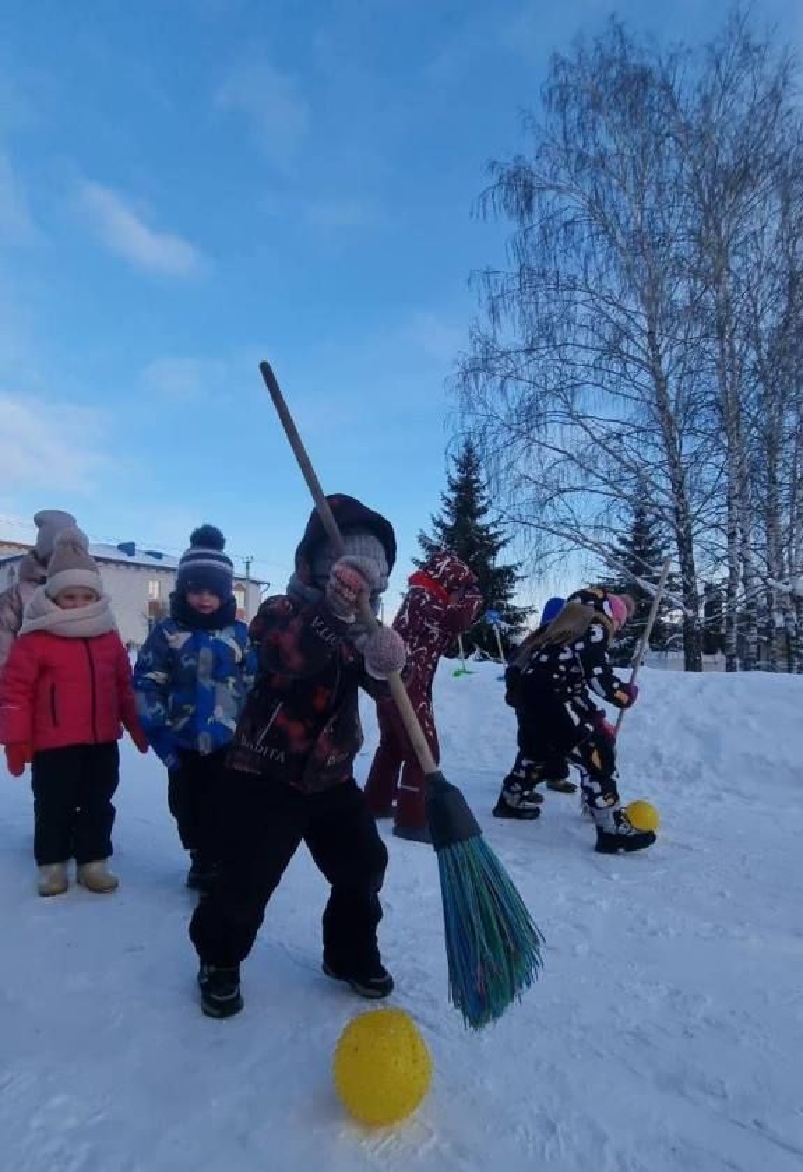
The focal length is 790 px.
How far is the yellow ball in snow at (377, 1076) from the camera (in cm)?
180.9
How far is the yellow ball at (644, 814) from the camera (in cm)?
440.8
